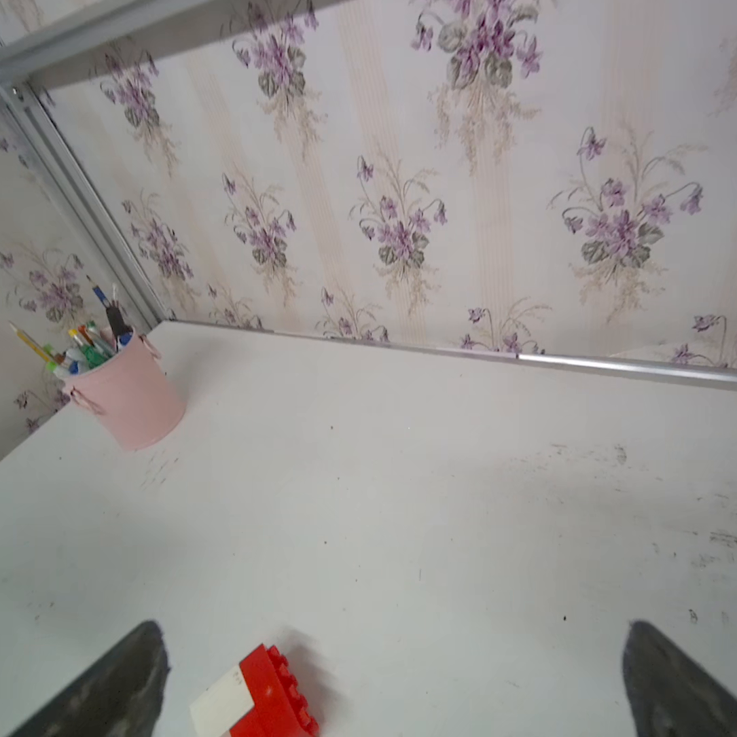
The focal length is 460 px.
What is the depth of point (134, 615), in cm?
40.2
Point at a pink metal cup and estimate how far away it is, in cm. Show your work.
Position in the image: (126, 393)
Edges: (106, 362), (155, 442)
Size in pixels = √((155 - 106)² + (442 - 362)²) = 94 px
Physical size ≈ 10.8 cm
Depth = focal length · physical size / size in pixels = 460 · 10.8 / 94 = 52.9 cm
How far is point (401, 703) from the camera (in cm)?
30.5
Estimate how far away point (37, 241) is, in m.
0.710
